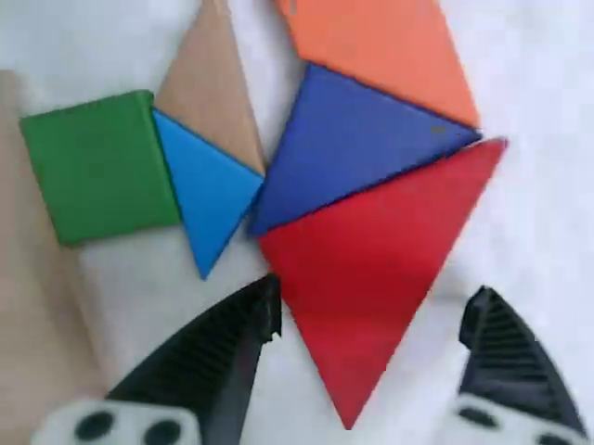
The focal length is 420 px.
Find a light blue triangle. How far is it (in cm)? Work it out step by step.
Pixel: (209, 191)
Edges: (175, 194), (255, 172)
Size in the image = sqrt((255 - 175)^2 + (194 - 172)^2) = 83 px
Real size: about 2.5 cm
Distance from the camera = focal length * real size / size in the image = 420 * 2.5 / 83 = 12.7 cm
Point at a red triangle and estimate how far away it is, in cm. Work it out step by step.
Pixel: (370, 278)
Edges: (306, 216), (430, 285)
Size in the image = sqrt((430 - 306)^2 + (285 - 216)^2) = 142 px
Real size: about 4.0 cm
Distance from the camera = focal length * real size / size in the image = 420 * 4.0 / 142 = 11.8 cm
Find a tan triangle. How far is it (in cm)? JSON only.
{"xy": [213, 92], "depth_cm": 11.3}
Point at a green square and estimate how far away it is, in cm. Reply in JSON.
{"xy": [97, 168], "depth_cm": 12.2}
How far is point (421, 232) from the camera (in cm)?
11.6
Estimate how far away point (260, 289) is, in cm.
12.0
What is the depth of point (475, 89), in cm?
11.3
